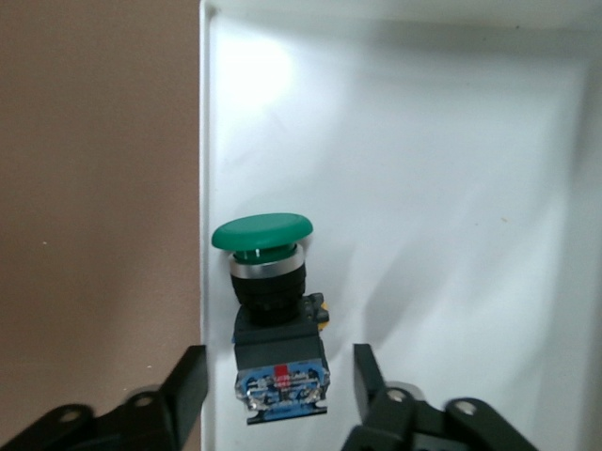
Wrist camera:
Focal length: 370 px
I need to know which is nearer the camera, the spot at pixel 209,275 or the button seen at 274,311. the button seen at 274,311
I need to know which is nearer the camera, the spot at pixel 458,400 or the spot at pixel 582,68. the spot at pixel 458,400
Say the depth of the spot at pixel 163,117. 22.7 cm
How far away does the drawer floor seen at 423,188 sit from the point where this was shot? 20.8 cm
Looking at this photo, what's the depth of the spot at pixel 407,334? 21.9 cm
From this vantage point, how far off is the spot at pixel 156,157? 23.0 cm
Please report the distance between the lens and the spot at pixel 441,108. 20.2 cm
